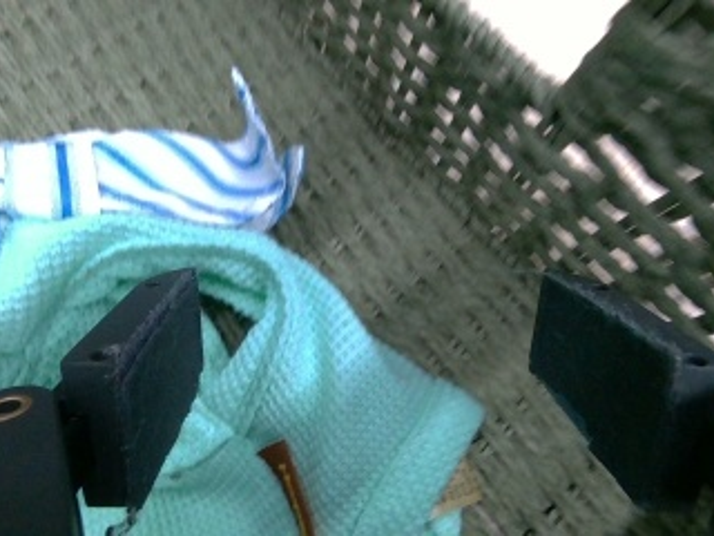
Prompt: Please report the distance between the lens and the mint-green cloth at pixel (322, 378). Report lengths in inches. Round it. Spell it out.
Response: Five inches.

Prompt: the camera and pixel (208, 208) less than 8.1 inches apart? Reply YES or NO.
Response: YES.

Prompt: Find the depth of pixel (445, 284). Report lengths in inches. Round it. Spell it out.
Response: Seven inches.

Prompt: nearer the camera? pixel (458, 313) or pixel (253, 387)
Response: Pixel (253, 387).

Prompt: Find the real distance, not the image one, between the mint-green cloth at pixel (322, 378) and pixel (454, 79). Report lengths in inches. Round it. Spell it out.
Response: Four inches.

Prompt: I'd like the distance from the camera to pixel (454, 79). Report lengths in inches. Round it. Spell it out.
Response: Five inches.

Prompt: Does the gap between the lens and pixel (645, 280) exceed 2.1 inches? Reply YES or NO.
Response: YES.

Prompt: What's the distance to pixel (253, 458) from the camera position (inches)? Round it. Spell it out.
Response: Five inches.

